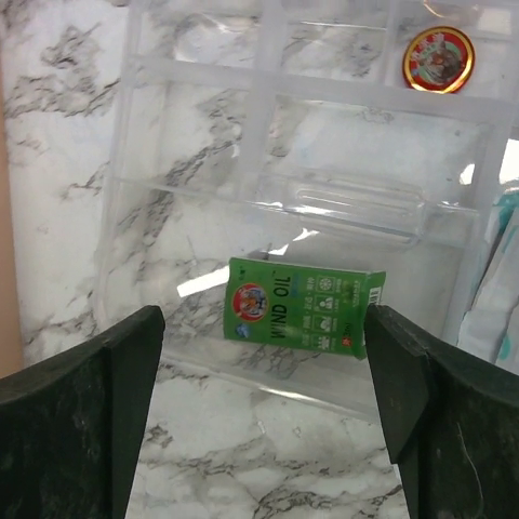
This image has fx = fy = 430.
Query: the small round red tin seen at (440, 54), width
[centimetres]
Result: The small round red tin seen at (440, 54): about 2.4 cm.
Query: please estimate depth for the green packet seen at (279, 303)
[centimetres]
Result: Around 16.6 cm.
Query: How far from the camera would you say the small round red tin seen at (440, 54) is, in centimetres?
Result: That's 15.5 cm.
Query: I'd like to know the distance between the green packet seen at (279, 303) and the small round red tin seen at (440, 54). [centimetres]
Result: Close to 11.0 cm.
